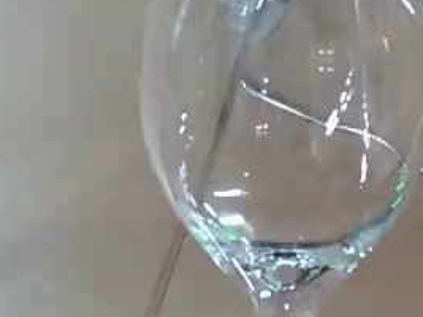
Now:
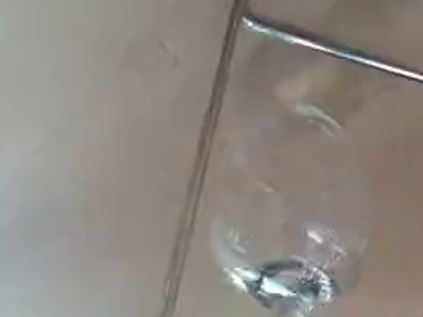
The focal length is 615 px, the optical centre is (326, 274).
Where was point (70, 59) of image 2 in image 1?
[76, 107]
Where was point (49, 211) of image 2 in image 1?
[30, 243]
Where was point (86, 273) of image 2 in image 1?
[54, 307]
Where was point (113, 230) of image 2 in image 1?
[88, 266]
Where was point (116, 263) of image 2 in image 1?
[85, 299]
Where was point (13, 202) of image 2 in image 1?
out of view
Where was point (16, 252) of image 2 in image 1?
out of view
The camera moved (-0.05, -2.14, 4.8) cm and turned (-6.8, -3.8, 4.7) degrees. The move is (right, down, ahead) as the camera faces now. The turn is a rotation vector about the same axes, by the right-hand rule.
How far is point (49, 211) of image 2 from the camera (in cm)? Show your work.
Same point in image 1: (30, 243)
Lens distortion: small
Without the rotation = (30, 243) rotated by (6.8, 3.8, -4.7) degrees = (71, 194)
Parallax in x = 71 - 49 = 22 px
Pixels from centre = 71 - 326 = -255 px
Depth = (focal length * move right - pixels from centre * move ahead) / parallax = (615 * (-0.05) - (-255) * 4.8) / 22 = (-30.75 - (-1224)) / 22 = 1193.25 / 22 = 54.2 cm
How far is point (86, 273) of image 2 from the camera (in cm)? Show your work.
Same point in image 1: (54, 307)
Lens distortion: small
Without the rotation = (54, 307) rotated by (6.8, 3.8, -4.7) degrees = (102, 254)
Parallax in y = 254 - 273 = -19 px
Pixels from centre = 254 - 274 = -20 px
Depth = (focal length * move down - pixels from centre * move ahead) / parallax = (615 * (-2.14) - (-20) * 4.8) / (-19) = (-1316.1 - (-96)) / (-19) = -1220.1 / (-19) = 64.2 cm
